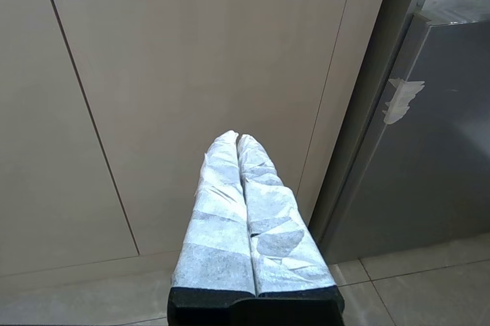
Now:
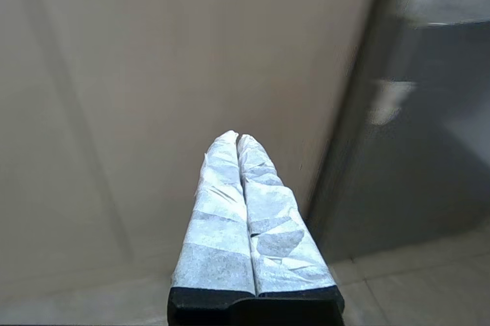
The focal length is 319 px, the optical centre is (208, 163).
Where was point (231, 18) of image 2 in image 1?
[241, 16]
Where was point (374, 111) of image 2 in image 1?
[383, 111]
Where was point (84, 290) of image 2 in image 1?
[91, 284]
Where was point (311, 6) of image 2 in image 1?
[322, 4]
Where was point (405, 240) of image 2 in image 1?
[414, 242]
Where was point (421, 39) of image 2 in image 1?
[434, 39]
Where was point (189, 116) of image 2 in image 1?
[198, 113]
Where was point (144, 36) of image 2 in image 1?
[155, 34]
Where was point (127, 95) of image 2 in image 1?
[137, 92]
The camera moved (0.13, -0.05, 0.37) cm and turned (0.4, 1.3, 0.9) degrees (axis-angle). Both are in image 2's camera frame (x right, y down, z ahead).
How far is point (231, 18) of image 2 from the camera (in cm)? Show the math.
Same point in image 1: (241, 16)
Lens distortion: small
Corrected for the turn = (241, 16) rotated by (-0.4, -1.3, -0.9) degrees = (231, 19)
Disparity in y = 19 - 18 = 1 px, too small to triangulate
Depth by eye ≈ 49.0 cm
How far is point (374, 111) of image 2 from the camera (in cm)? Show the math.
Same point in image 1: (383, 111)
Lens distortion: small
Corrected for the turn = (383, 111) rotated by (-0.4, -1.3, -0.9) degrees = (373, 111)
Disparity in x = 373 - 374 = -1 px, too small to triangulate
Depth by eye ≈ 62.5 cm
